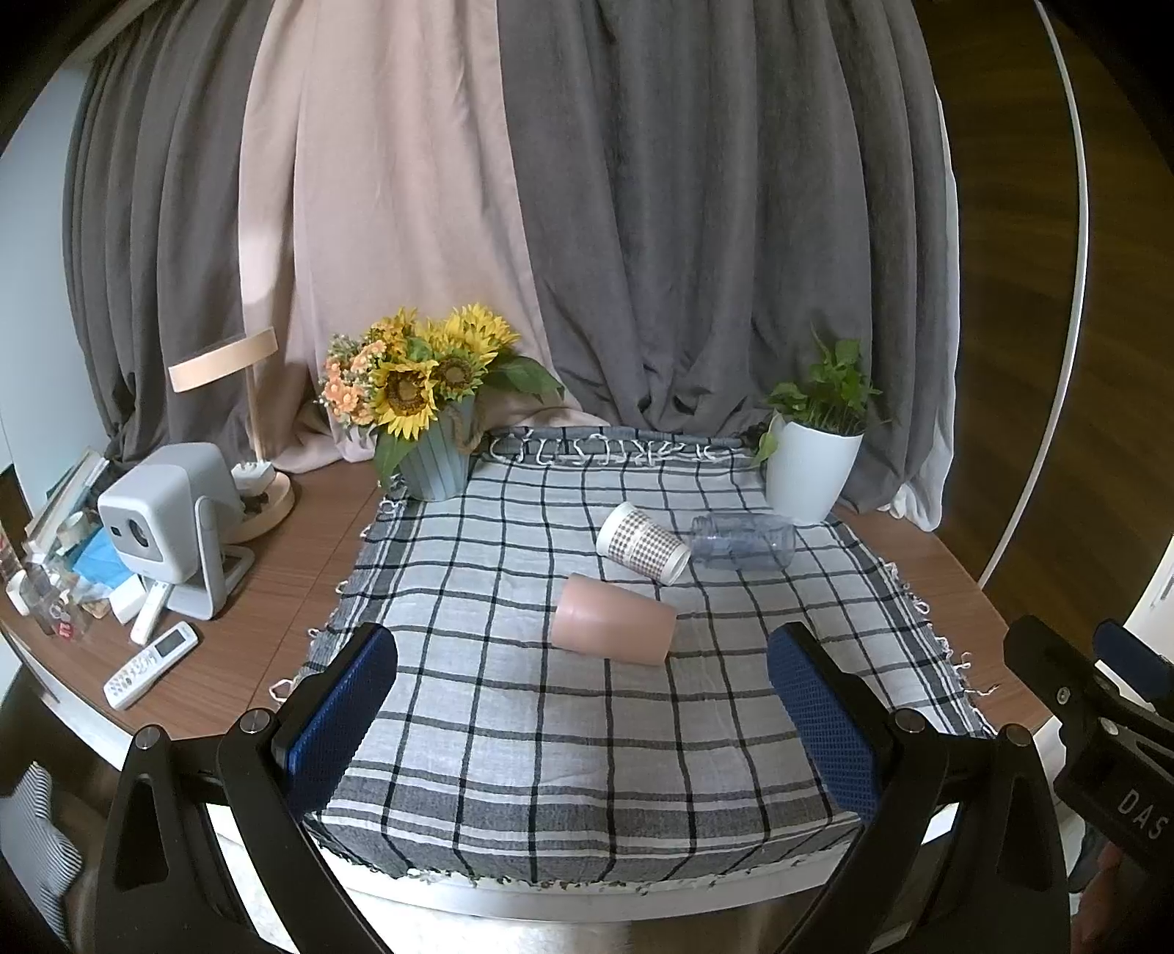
Can you tell me whether the white plant pot or the pink cup at x=613, y=618 is closer to the camera? -> the pink cup
I'm wondering how far the checked cloth at x=514, y=705 is from the lamp at x=227, y=361. In inches, please. A rough figure will do. -> about 21 inches
Sanity check: how long is the white patterned paper cup at x=643, y=544 really? In inches, please. A rough figure will do. -> about 4 inches
When you look at this photo, can you tell me which of the two, the lamp or the sunflower vase, is positioned farther away from the camera that took it? -> the sunflower vase
Measured side to side, is the white patterned paper cup at x=643, y=544 larger than 1 inch? Reply YES or NO. -> YES
